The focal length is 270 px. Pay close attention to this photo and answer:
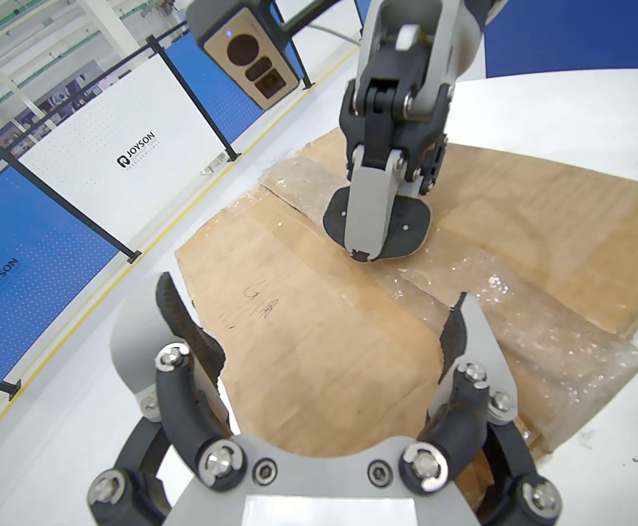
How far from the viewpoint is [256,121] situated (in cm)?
311.4

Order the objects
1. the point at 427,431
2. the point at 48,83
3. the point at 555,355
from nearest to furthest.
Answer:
the point at 427,431 < the point at 555,355 < the point at 48,83

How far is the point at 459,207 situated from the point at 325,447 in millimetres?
146

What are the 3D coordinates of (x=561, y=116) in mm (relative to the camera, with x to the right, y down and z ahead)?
(385, -234, 419)

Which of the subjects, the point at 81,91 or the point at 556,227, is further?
the point at 81,91

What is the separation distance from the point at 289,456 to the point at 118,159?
282.4 centimetres

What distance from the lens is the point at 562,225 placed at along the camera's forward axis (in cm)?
12.7

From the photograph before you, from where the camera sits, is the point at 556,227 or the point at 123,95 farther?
the point at 123,95

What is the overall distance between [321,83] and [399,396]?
398.1 cm

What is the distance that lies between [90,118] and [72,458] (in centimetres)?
226.9

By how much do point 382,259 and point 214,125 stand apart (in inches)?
122.81

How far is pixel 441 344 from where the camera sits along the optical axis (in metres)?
0.112

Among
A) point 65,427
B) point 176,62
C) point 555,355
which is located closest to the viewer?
point 555,355

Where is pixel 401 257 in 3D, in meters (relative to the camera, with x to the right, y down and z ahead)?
(0.046, -0.003, 0.153)

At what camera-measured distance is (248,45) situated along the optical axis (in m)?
0.151

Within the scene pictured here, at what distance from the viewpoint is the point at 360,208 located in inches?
5.33

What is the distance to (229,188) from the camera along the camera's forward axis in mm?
2503

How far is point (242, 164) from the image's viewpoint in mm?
2751

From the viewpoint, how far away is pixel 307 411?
120mm

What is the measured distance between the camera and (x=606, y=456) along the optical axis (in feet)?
0.548

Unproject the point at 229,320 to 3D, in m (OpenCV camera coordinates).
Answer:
(-0.062, 0.039, 0.184)

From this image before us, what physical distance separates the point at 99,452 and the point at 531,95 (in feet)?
6.420

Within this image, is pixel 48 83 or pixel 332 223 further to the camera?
pixel 48 83
